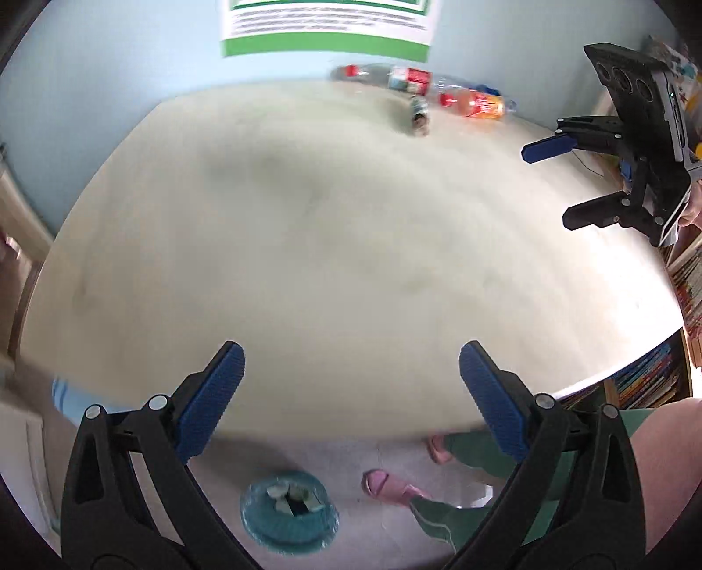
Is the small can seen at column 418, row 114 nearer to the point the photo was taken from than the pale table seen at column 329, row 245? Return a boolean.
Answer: false
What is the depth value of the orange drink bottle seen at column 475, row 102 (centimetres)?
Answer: 44.0
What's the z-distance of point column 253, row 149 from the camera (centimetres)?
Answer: 34.2
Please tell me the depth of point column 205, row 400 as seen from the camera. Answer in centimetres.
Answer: 7.4
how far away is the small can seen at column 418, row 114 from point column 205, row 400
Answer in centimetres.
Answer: 47.9
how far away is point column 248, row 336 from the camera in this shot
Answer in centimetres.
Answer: 20.8
